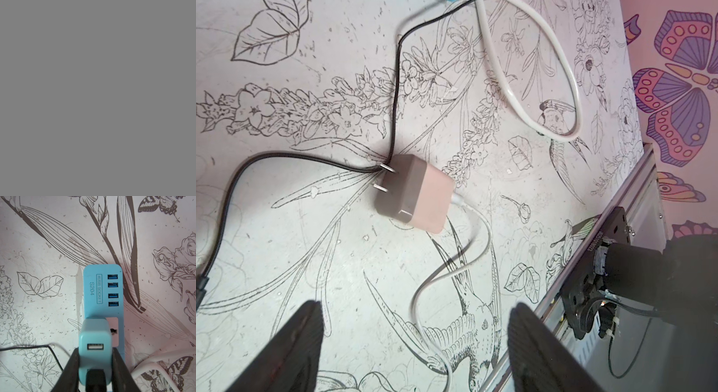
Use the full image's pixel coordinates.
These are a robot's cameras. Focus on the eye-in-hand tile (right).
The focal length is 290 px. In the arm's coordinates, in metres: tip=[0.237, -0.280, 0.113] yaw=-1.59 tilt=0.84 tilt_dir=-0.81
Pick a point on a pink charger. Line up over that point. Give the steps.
Pink charger: at (414, 194)
Spot straight below the gripper: (310, 255)
Offset right in the image ≈ 0.055 m
Offset up in the image ≈ 0.033 m
Image right, in the arm's axes = (cos(yaw), sin(yaw)) = (cos(-1.59), sin(-1.59)) = (-0.019, -1.000)
Image up, in the arm's axes = (-sin(yaw), cos(yaw)) = (1.000, -0.019)
Move = offset right * image right + offset up * image up = 0.055 * (-0.019, -1.000) + 0.033 * (1.000, -0.019) = (0.032, -0.056) m
New position = tip + move = (0.237, -0.280) + (0.032, -0.056) = (0.269, -0.336) m
Distance to move = sqrt(0.032^2 + (-0.056)^2) = 0.064 m
Lined up already (within 0.02 m)? 0.064 >= 0.02, so no
